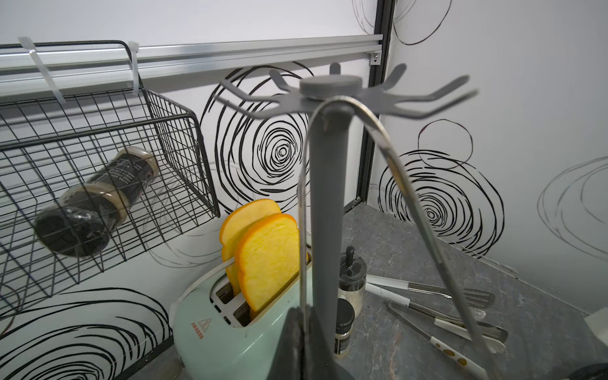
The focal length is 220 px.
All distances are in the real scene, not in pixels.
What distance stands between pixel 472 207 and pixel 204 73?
2.087ft

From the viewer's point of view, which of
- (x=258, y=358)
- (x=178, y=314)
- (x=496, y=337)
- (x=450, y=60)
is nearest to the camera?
(x=258, y=358)

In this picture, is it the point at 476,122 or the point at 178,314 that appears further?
the point at 476,122

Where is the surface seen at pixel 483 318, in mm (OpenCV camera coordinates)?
(336, 225, 414)

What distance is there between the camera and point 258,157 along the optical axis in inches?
17.25

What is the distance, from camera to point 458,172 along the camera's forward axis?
53.9cm

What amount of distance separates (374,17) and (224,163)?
471 millimetres

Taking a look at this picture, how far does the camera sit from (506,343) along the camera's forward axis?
1.235ft

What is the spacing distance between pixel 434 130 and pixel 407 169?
0.12 metres

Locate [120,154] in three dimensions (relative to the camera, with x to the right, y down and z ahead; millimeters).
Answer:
(-178, -32, 210)

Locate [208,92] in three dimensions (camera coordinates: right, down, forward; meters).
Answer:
(-0.145, -0.139, 0.332)

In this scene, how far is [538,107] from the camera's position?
40.4 centimetres

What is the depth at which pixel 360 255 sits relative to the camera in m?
0.55

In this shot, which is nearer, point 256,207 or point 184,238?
point 256,207

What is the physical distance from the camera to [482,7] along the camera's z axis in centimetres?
41.0

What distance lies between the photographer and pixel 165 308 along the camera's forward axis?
0.41 metres

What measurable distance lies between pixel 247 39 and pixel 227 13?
0.04 metres

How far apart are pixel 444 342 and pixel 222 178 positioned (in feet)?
1.56

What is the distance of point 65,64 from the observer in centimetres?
20.0

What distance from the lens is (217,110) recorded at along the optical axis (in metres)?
0.35

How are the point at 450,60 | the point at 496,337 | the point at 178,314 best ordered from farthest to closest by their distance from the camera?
the point at 450,60, the point at 496,337, the point at 178,314

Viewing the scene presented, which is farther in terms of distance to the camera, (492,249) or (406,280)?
(492,249)

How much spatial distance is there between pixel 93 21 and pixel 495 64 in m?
0.62
